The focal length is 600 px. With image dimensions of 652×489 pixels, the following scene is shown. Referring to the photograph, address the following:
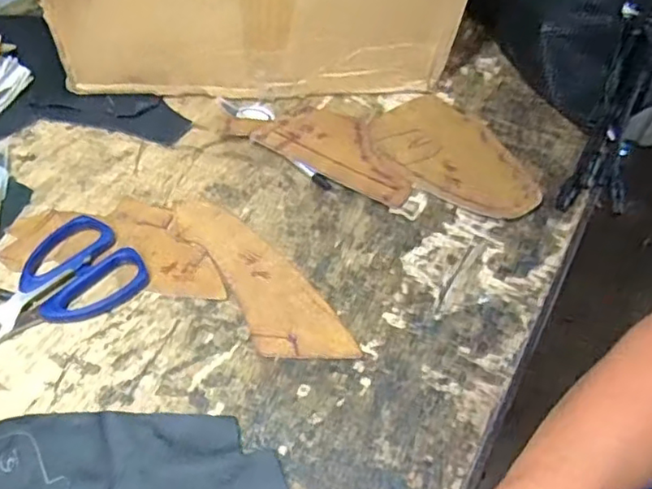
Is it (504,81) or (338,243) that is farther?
(504,81)

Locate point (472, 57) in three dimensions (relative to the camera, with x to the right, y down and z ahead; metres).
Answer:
(0.142, -0.183, 0.629)

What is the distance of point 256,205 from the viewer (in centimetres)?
48.8

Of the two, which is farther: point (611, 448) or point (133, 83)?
point (133, 83)

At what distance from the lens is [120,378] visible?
1.251ft

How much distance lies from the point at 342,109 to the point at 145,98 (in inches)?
7.14

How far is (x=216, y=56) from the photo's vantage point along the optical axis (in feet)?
1.727

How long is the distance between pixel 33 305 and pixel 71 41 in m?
0.229

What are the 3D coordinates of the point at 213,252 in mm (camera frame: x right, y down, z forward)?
(-86, 6, 452)

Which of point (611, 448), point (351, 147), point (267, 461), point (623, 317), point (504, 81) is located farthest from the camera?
point (623, 317)

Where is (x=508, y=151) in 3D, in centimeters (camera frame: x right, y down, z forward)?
(15.4, -7.9, 54.7)

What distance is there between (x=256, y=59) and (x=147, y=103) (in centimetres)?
10.8

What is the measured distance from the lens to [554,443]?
32.4 centimetres

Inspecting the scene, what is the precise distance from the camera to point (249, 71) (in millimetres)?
545

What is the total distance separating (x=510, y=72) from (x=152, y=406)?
462 millimetres

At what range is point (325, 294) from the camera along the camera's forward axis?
44.0 centimetres

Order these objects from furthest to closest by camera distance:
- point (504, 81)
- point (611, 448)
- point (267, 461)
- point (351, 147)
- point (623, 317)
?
point (623, 317) > point (504, 81) > point (351, 147) > point (267, 461) > point (611, 448)

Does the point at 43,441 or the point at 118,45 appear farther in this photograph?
the point at 118,45

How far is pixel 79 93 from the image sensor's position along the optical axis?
0.546 meters

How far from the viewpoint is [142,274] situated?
1.410 feet

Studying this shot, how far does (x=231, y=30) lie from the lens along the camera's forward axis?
507mm

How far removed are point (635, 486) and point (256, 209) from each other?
12.19 inches
